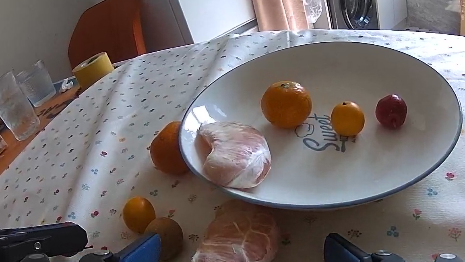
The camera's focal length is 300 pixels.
**Can you estimate how wide the small orange fruit located at <287, 104> actually is? Reply in plain English.**
The true width of the small orange fruit located at <287, 104> is 3.8cm.

**how far away is the small orange fruit located at <287, 104> from the camera in this shot
Reply in plain English.**
The small orange fruit located at <287, 104> appears at a camera distance of 22.5cm.

**Which one is closer up, the plate or the peeled segment located at <237, 161>? Reply in plain English.**
Depth-wise, of the plate and the peeled segment located at <237, 161>, the nearer is the peeled segment.

